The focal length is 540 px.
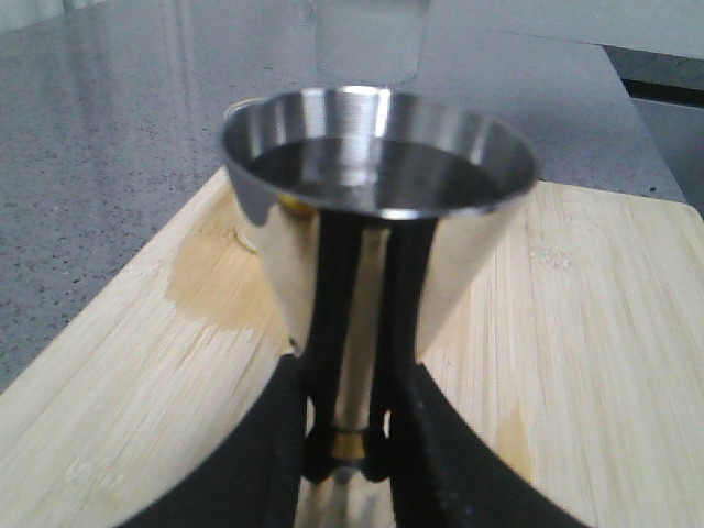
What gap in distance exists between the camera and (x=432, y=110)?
98 mm

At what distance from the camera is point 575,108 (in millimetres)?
512

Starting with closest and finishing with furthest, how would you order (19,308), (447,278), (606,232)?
(447,278) < (19,308) < (606,232)

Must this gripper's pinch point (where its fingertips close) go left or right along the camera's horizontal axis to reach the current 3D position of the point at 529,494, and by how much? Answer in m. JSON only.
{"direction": "right", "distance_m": 0.023}

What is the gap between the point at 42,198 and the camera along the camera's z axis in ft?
1.032

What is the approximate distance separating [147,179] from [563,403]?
0.879ft

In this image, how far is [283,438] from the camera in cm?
8.2

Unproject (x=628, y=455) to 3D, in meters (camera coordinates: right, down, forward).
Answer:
(0.091, 0.071, 0.181)

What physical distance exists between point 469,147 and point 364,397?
4.7cm

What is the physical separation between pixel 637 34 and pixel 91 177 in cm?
76.8

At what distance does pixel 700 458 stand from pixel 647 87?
2.274 feet

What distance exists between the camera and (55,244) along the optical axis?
280mm

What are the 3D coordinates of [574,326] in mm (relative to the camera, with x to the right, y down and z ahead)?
(94, 36, 231)

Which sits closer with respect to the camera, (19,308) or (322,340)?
(322,340)

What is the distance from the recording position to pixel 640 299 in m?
0.249

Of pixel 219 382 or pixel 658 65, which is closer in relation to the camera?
pixel 219 382

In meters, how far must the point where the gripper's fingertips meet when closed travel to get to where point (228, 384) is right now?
0.090

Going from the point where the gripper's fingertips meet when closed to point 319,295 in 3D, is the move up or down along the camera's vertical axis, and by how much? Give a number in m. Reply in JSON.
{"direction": "up", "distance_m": 0.026}

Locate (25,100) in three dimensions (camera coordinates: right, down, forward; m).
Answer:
(-0.254, -0.110, 0.426)

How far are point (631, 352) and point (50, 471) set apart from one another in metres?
0.212

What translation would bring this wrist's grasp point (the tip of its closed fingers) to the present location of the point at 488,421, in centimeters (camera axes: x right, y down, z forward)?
(4.7, 2.9, 7.2)

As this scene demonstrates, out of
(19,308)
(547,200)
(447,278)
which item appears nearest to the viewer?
(447,278)

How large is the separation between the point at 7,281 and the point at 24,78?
284 mm

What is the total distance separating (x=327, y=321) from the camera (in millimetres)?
76

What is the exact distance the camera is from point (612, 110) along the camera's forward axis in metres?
0.514

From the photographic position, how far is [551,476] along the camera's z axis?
0.567ft
